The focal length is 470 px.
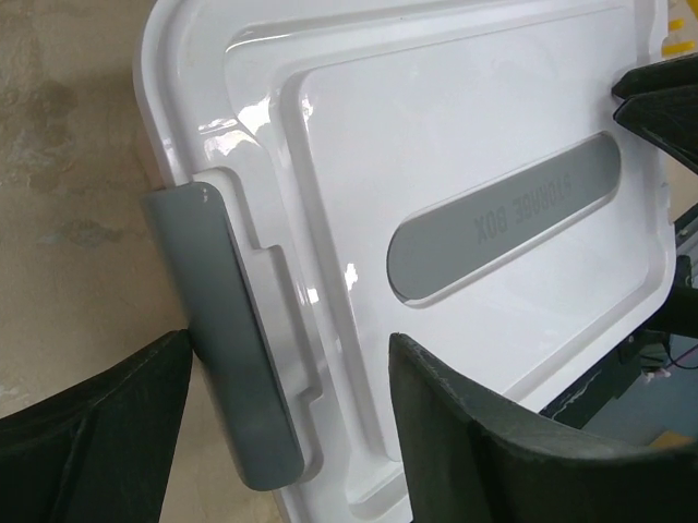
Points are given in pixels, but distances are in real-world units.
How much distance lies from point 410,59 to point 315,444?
13.8cm

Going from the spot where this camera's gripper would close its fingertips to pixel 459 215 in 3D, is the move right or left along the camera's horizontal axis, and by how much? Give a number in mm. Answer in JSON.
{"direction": "right", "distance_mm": 62}

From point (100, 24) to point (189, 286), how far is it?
191 millimetres

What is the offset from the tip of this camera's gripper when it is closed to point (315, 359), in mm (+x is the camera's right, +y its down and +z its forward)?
(8, 7, 7)

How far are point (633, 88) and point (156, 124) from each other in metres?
0.233

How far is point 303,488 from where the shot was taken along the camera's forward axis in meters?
0.160

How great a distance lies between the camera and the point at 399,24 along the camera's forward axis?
16.4cm

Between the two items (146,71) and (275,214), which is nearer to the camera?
(146,71)

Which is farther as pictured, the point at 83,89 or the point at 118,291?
the point at 118,291

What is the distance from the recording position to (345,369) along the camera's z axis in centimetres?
16.7

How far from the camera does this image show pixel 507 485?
6.2cm

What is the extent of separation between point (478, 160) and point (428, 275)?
52mm

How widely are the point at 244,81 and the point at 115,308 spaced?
18.0 centimetres

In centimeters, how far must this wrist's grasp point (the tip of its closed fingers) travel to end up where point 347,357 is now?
2.8

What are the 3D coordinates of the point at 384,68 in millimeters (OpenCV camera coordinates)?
(12, -66, 161)

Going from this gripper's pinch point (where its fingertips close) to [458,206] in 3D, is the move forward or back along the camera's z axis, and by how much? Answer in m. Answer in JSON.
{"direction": "forward", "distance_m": 0.043}

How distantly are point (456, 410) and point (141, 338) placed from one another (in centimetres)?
23.3

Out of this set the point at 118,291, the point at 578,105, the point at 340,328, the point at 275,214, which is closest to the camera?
the point at 275,214

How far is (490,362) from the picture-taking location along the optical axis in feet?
0.691

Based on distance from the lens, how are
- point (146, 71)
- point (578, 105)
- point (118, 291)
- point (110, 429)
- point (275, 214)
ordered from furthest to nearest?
1. point (118, 291)
2. point (578, 105)
3. point (275, 214)
4. point (146, 71)
5. point (110, 429)

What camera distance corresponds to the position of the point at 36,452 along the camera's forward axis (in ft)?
0.197

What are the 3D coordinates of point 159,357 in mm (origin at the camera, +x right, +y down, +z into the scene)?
(-47, 24, 113)

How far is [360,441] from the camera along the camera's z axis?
0.571ft

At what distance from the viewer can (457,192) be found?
0.189 meters

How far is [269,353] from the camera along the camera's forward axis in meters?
0.143

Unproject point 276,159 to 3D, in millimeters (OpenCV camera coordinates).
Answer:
(-22, -31, 143)

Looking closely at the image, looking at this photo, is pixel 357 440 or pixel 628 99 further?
pixel 628 99
